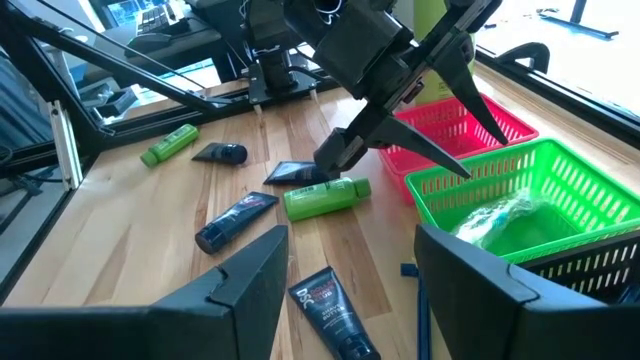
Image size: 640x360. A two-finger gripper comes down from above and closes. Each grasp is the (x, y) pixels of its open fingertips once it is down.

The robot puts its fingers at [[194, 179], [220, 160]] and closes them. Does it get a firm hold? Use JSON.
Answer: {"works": false, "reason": "finger_hits_object"}

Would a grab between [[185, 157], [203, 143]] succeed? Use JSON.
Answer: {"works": false, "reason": "misses"}

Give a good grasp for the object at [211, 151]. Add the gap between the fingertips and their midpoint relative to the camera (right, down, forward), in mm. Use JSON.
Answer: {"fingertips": [[233, 168], [251, 152]], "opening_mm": 40, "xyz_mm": [-121, -30, 470]}

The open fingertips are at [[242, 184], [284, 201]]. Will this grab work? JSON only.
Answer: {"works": false, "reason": "slips"}

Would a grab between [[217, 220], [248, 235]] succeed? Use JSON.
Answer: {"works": true}

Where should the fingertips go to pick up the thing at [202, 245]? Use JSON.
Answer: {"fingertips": [[217, 211], [262, 230]]}

